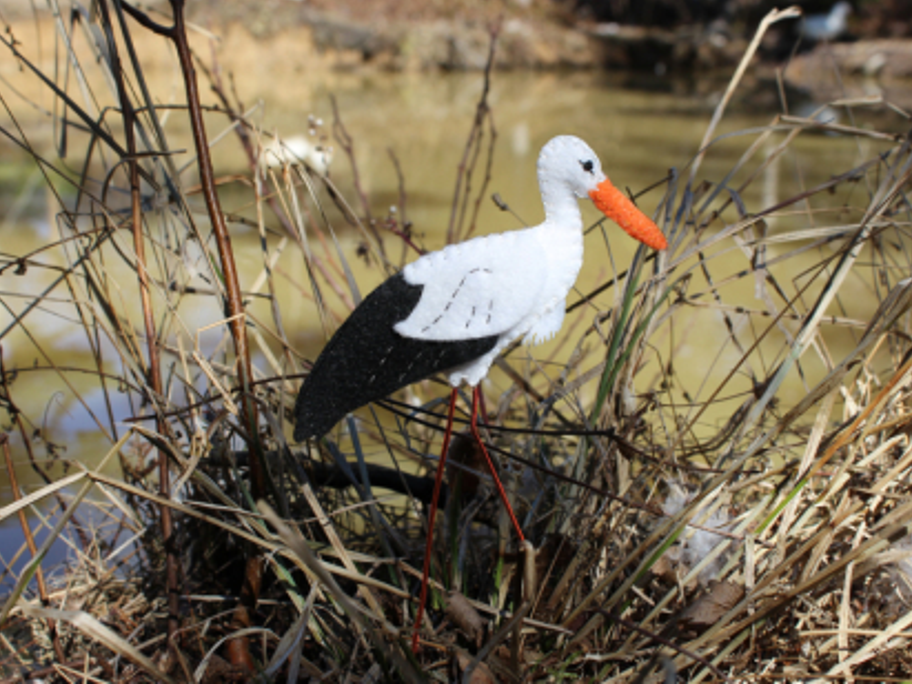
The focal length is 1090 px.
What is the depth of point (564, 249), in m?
0.365
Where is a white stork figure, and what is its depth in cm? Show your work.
Position in the image: (467, 309)
Edge pixels: (298, 438), (609, 180)
Apparent size = sqrt((609 - 298)^2 + (438 - 180)^2) = 404 px
Physical size ≈ 13.5 cm
Distance = focal length * physical size / apparent size = 1090 * 13.5 / 404 = 36.4 cm
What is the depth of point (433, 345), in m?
0.364
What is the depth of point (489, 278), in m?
0.361
